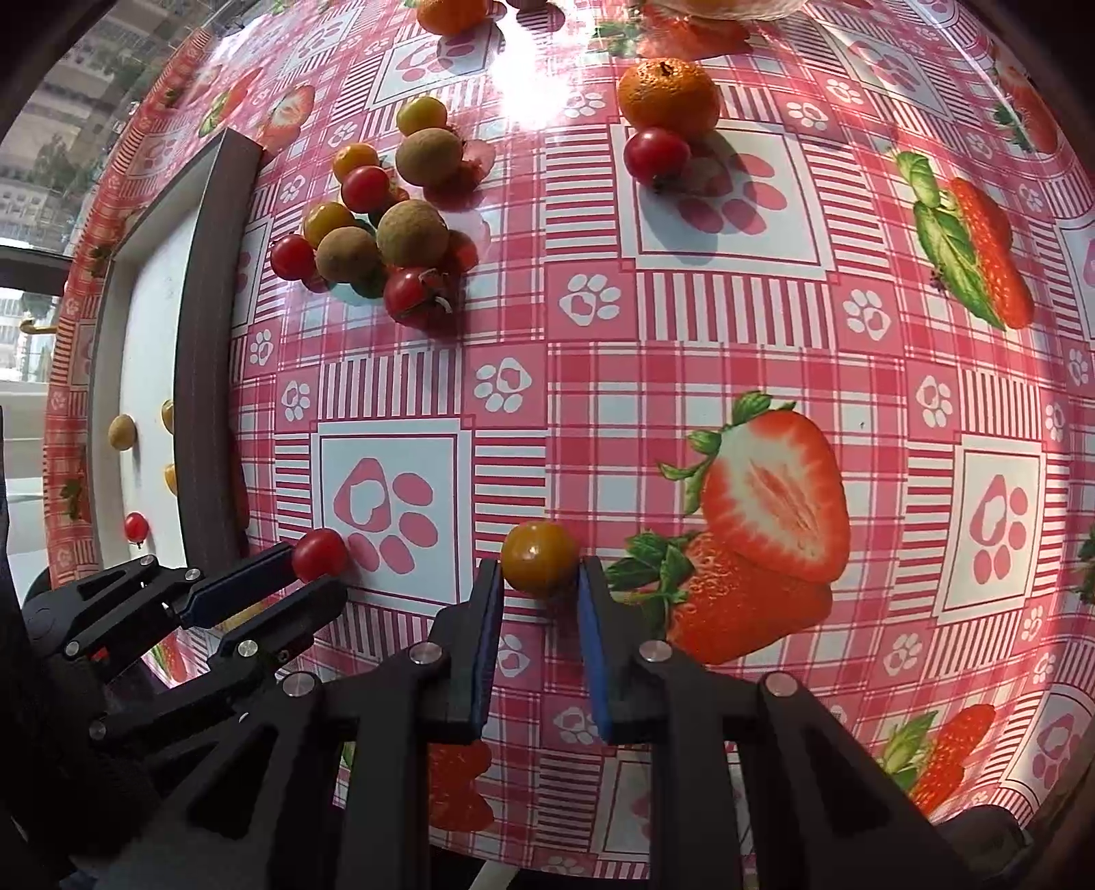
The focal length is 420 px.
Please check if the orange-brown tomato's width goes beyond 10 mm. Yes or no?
yes

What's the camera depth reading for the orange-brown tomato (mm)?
109 mm

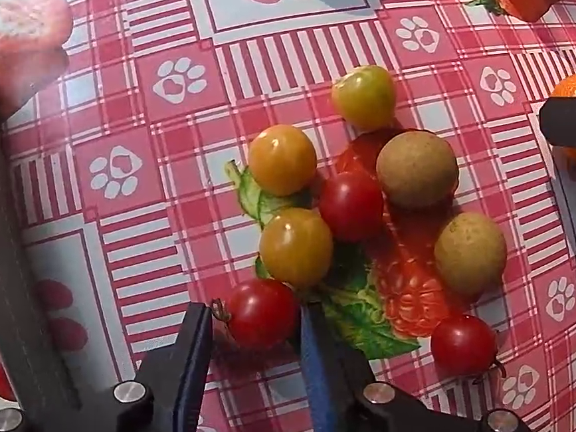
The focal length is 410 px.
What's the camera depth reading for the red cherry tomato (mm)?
113 mm

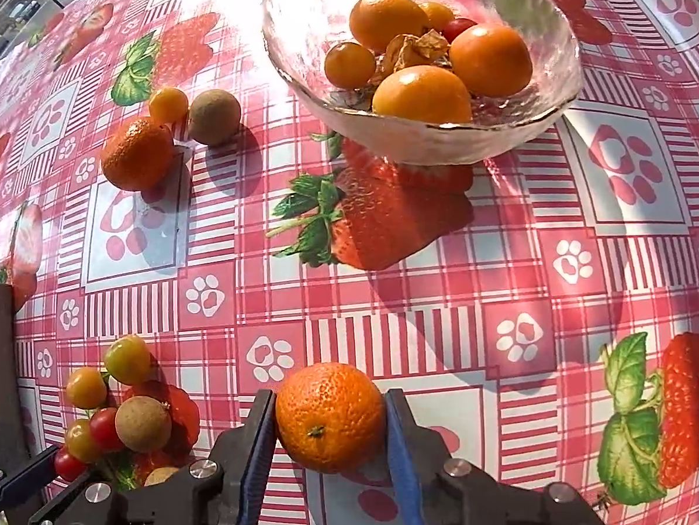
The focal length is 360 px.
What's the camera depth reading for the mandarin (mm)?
100 mm

